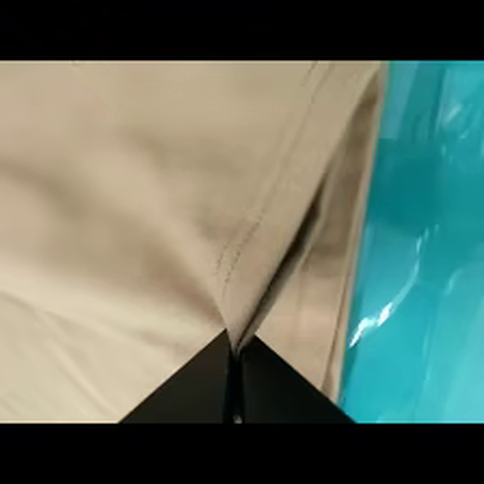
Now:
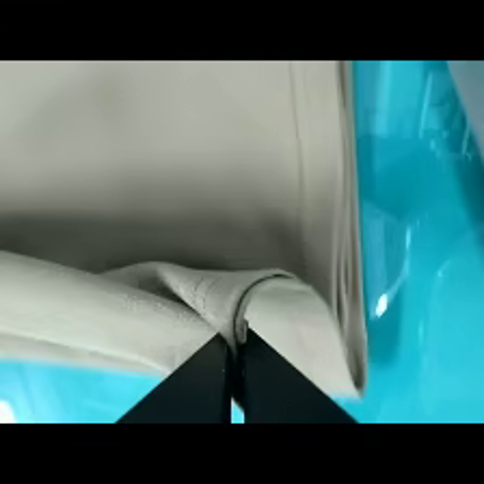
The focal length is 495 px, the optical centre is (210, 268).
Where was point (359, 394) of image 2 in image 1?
out of view
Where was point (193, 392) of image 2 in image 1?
on the gripper
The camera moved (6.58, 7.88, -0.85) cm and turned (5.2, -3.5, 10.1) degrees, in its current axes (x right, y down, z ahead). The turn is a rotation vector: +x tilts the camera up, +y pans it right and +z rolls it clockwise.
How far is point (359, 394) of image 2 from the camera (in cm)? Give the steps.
Match in image 1: out of view, so can't triangulate
Depth ≈ 25.5 cm
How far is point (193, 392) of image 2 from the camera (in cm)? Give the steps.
Match in image 1: it moves with the camera, so can't triangulate
Depth ≈ 11.5 cm
